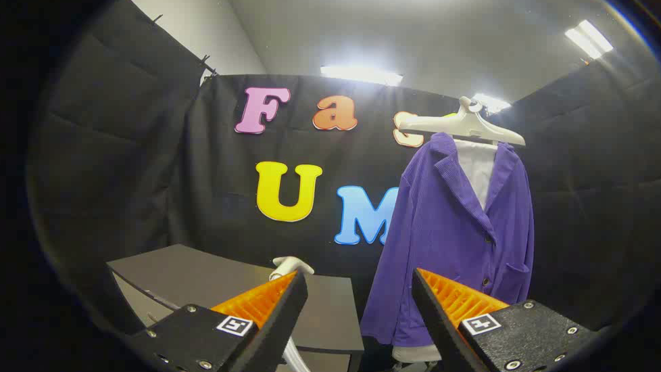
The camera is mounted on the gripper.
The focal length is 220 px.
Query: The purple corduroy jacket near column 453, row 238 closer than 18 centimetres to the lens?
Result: no
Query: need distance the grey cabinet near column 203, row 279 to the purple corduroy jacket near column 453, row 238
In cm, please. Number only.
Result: 55.3
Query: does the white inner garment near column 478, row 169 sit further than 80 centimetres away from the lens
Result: no
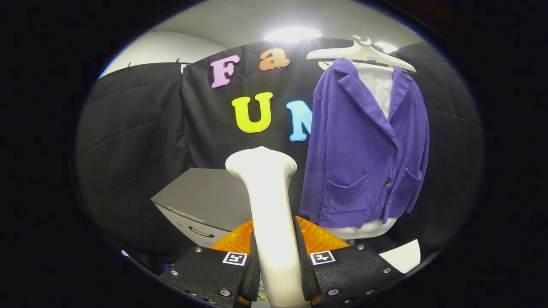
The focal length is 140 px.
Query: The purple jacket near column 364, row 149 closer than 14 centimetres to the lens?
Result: no
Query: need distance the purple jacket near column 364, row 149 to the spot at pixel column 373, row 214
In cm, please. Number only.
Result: 24.9
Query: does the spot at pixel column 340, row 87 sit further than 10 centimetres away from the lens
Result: yes
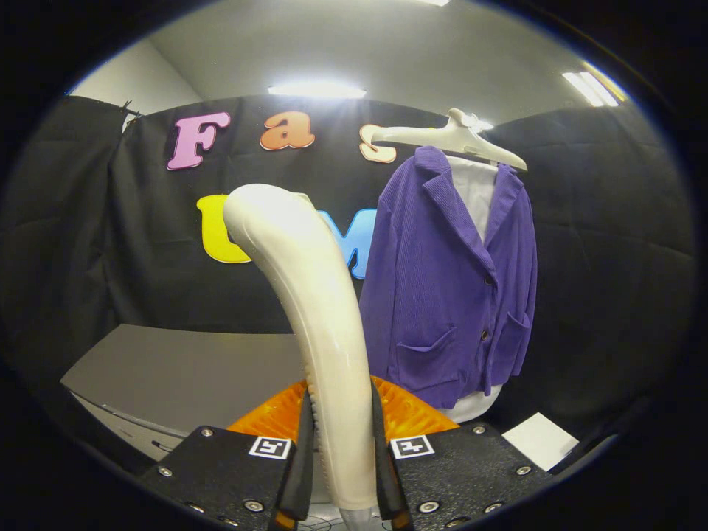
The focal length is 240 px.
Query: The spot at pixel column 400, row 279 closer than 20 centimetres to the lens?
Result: no
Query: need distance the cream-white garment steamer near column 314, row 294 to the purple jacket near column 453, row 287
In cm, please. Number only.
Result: 34.6
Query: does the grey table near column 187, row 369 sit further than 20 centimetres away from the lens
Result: yes
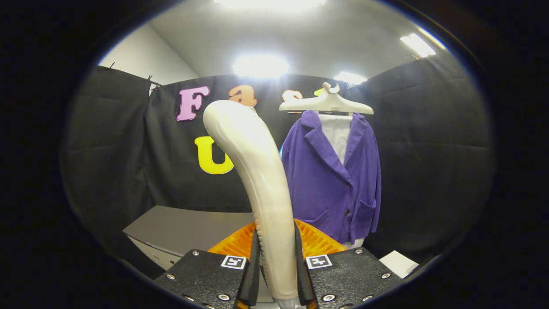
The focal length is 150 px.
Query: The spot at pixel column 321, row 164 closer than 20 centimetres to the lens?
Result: no
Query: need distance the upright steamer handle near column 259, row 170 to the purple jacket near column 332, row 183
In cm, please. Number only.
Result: 38.3
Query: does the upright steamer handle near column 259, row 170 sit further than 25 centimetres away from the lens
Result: no
